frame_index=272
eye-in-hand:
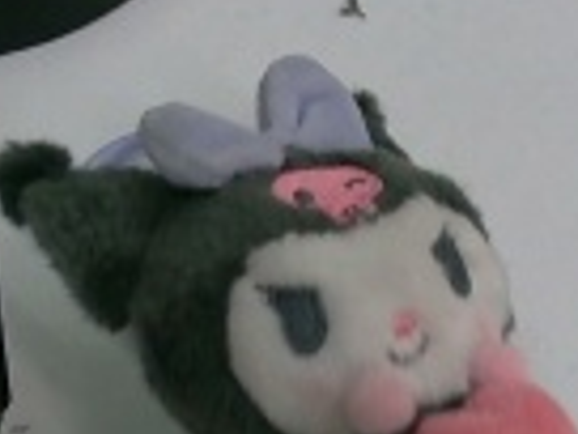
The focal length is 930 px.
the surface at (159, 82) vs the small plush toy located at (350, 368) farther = surface at (159, 82)
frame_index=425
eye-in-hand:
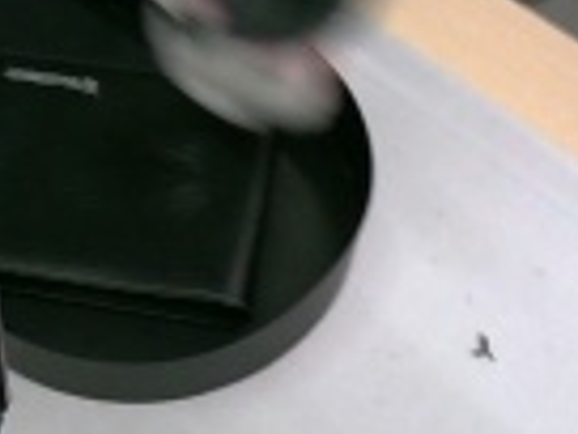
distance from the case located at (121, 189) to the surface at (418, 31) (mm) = 166
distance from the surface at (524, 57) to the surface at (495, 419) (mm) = 182
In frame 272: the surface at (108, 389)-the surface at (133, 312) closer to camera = surface at (133, 312)
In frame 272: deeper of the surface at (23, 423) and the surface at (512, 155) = surface at (512, 155)
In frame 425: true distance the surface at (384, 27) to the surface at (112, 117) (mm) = 138
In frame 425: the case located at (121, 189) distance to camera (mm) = 307
